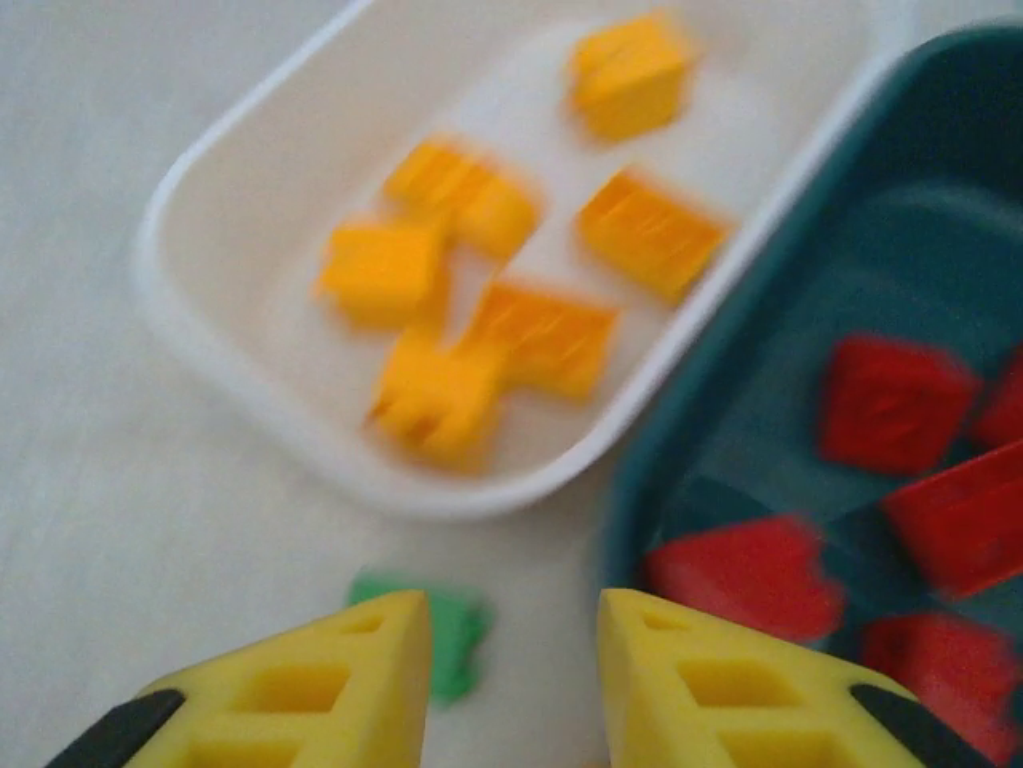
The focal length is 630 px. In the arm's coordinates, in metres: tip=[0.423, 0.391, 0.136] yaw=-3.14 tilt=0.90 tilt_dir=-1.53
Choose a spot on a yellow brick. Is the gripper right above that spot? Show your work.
Yellow brick: pixel (656, 236)
Going straight down, the gripper lands at: (535, 654)
Gap right in the picture ≈ 0.048 m
Gap up in the picture ≈ 0.136 m
Picture right, in the arm's axes = (cos(yaw), sin(yaw)) = (cos(-3.14), sin(-3.14)) = (-1.000, -0.002)
Picture up, in the arm's axes = (-sin(yaw), cos(yaw)) = (0.002, -1.000)
Move = gap right × picture right + gap up × picture up = 0.048 × (-1.000, -0.002) + 0.136 × (0.002, -1.000) = (-0.048, -0.136) m
New position = tip + move = (0.423, 0.391) + (-0.048, -0.136) = (0.375, 0.255) m
Distance to move = √((-0.048)² + (-0.136)²) = 0.144 m
Lined up (within 0.02 m)? 0.144 ≥ 0.02, so no
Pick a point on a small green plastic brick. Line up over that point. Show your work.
Small green plastic brick: pixel (459, 612)
Going straight down, the gripper lands at: (535, 654)
Gap right in the picture ≈ -0.022 m
Gap up in the picture ≈ 0.011 m
Picture right, in the arm's axes = (cos(yaw), sin(yaw)) = (cos(-3.14), sin(-3.14)) = (-1.000, -0.002)
Picture up, in the arm's axes = (-sin(yaw), cos(yaw)) = (0.002, -1.000)
Move = gap right × picture right + gap up × picture up = -0.022 × (-1.000, -0.002) + 0.011 × (0.002, -1.000) = (0.022, -0.011) m
New position = tip + move = (0.423, 0.391) + (0.022, -0.011) = (0.445, 0.380) m
Distance to move = √(0.022² + (-0.011)²) = 0.025 m
Already lined up (within 0.02 m)? 0.025 ≥ 0.02, so no
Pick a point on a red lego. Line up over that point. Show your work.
Red lego: pixel (897, 396)
Going straight down, the gripper lands at: (535, 654)
Gap right in the picture ≈ 0.115 m
Gap up in the picture ≈ 0.071 m
Picture right, in the arm's axes = (cos(yaw), sin(yaw)) = (cos(-3.14), sin(-3.14)) = (-1.000, -0.002)
Picture up, in the arm's axes = (-sin(yaw), cos(yaw)) = (0.002, -1.000)
Move = gap right × picture right + gap up × picture up = 0.115 × (-1.000, -0.002) + 0.071 × (0.002, -1.000) = (-0.115, -0.071) m
New position = tip + move = (0.423, 0.391) + (-0.115, -0.071) = (0.308, 0.320) m
Distance to move = √((-0.115)² + (-0.071)²) = 0.135 m
Already lined up (within 0.02 m)? 0.135 ≥ 0.02, so no
